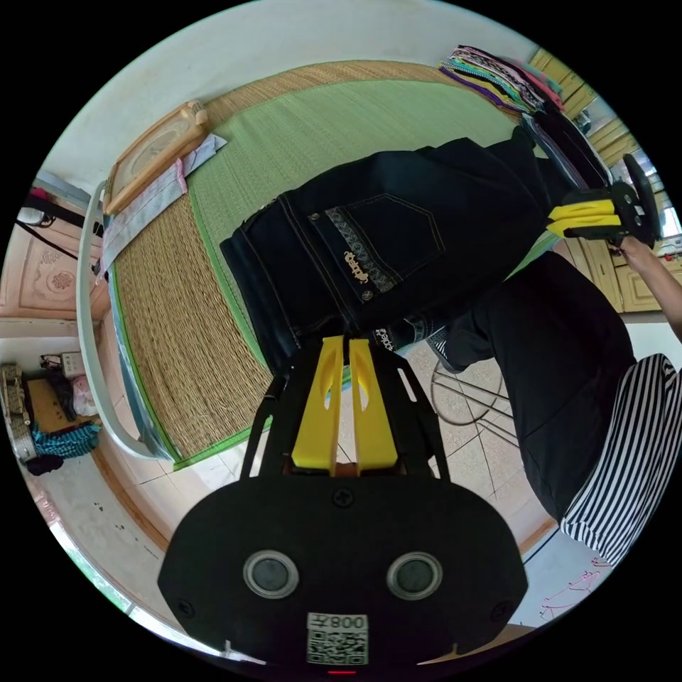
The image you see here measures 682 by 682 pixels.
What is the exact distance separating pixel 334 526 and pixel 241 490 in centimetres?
2.9

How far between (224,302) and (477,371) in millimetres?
1058

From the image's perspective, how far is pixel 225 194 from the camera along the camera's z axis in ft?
0.802

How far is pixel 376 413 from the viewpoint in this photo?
78mm

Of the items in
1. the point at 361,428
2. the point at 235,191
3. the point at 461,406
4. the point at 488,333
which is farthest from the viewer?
the point at 461,406

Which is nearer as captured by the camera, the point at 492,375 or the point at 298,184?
the point at 298,184

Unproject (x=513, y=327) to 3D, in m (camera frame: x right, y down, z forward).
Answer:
(0.283, -0.033, 0.261)

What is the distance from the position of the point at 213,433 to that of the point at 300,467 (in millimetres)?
288

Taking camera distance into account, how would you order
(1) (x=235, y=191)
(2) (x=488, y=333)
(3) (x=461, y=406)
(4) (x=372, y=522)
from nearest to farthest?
1. (4) (x=372, y=522)
2. (1) (x=235, y=191)
3. (2) (x=488, y=333)
4. (3) (x=461, y=406)

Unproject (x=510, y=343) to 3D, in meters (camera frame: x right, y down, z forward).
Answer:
(0.283, -0.007, 0.269)

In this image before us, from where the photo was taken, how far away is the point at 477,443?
0.882 meters

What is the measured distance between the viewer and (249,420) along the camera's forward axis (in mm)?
257

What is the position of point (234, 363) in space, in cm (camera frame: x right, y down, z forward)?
(-15.7, 2.2, 25.7)

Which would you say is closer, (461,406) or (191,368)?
(191,368)

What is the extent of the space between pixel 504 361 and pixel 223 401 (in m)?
0.476

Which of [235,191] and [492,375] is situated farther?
[492,375]

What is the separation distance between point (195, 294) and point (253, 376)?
165 millimetres

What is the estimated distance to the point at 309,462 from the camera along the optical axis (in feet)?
0.201

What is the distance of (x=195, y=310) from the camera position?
253 millimetres

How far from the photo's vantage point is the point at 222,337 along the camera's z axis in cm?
25.5

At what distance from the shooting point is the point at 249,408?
0.258 m

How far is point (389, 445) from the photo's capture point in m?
0.066

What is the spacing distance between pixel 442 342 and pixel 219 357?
755 millimetres
